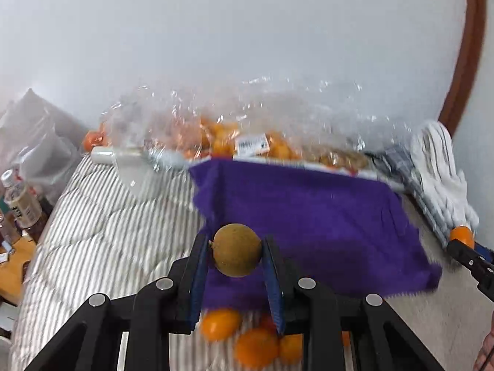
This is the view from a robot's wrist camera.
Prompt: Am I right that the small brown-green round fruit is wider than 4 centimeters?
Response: No

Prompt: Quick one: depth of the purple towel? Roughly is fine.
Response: 30 centimeters

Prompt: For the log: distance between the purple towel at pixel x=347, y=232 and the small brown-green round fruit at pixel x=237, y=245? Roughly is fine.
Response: 26 centimeters

